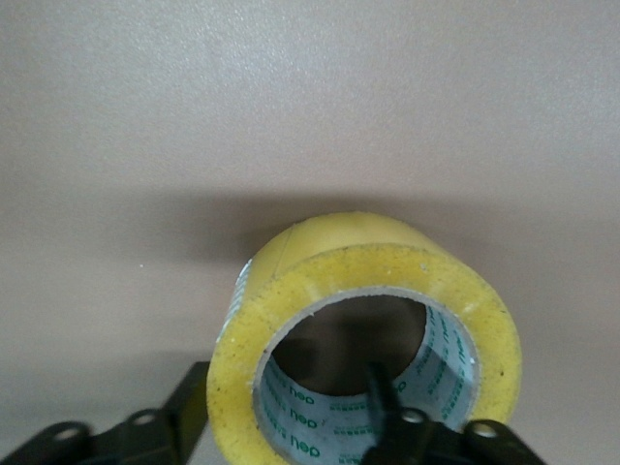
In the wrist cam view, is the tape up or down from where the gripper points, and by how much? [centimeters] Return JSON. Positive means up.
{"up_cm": 6.0}
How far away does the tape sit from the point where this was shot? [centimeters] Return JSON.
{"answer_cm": 10.9}
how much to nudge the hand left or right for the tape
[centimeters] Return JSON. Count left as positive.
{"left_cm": -1.6}
